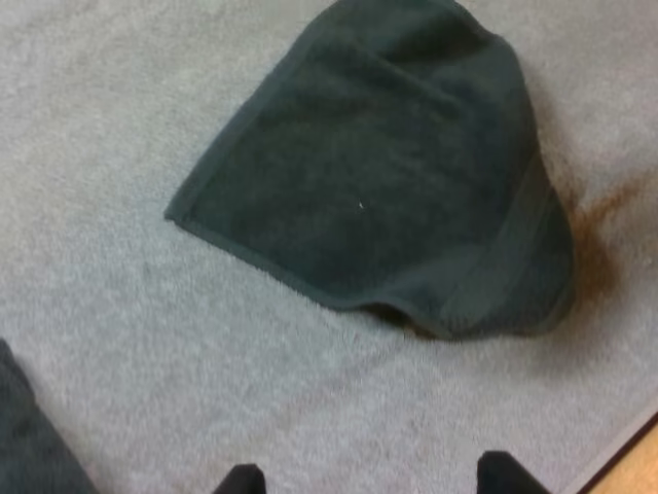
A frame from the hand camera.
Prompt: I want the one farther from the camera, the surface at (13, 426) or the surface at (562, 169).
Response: The surface at (562, 169)

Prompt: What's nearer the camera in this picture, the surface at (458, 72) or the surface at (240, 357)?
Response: The surface at (240, 357)

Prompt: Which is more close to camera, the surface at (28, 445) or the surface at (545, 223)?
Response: The surface at (28, 445)

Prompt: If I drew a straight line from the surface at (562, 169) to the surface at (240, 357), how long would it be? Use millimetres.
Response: 268mm

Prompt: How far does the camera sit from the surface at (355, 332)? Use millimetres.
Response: 384mm

